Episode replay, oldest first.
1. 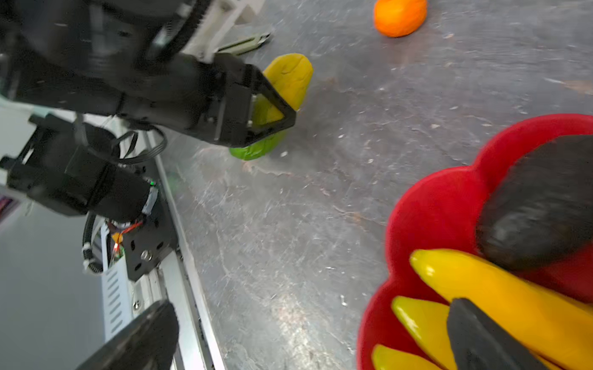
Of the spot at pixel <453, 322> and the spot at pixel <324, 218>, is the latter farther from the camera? yes
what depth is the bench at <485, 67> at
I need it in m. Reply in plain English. Somewhere near 0.260 m.
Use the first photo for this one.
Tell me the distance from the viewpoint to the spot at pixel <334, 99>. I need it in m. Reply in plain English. It's about 0.338 m away.
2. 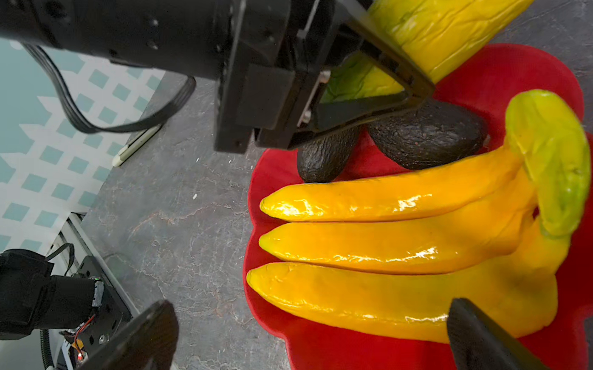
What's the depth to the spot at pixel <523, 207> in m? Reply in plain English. The spot at pixel <523, 207> sits about 0.137 m away.
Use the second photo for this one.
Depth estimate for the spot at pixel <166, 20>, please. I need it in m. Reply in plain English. Looks like 0.100 m.
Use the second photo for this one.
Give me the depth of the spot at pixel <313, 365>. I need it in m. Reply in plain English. It's about 0.191 m away.
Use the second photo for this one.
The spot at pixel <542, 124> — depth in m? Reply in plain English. It's roughly 0.109 m from the lens.
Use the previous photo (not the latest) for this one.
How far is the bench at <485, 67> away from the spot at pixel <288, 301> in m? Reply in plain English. My estimate is 0.281 m.
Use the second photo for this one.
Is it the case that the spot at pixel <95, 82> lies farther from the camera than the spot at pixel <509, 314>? yes
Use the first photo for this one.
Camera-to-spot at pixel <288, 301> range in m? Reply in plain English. Maybe 0.266 m.
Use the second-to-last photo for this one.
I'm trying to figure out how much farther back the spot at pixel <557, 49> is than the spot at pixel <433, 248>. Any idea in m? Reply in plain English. The spot at pixel <557, 49> is farther by 0.034 m.
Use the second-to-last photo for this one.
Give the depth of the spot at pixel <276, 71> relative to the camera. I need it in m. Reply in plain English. Approximately 0.300 m.
